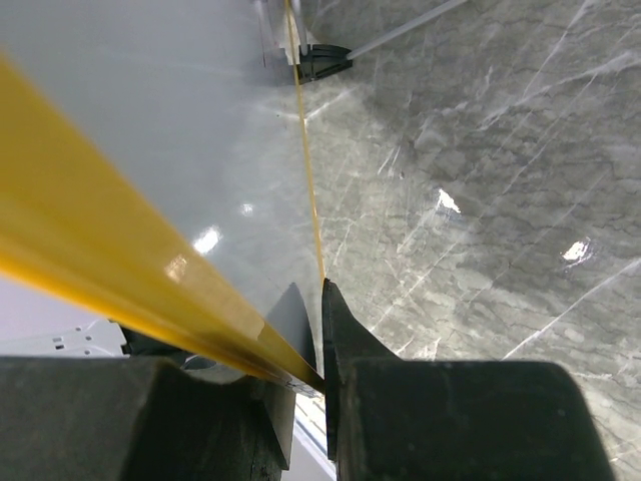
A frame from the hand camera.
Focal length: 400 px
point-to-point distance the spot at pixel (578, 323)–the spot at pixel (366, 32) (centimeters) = 24.3
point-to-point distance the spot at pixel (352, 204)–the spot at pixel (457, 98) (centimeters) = 12.4
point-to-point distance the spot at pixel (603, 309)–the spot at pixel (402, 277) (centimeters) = 13.7
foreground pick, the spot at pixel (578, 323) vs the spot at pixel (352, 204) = spot at pixel (578, 323)
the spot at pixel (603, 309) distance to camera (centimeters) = 21.3
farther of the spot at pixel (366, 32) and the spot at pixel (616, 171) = spot at pixel (366, 32)
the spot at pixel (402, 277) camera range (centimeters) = 31.4
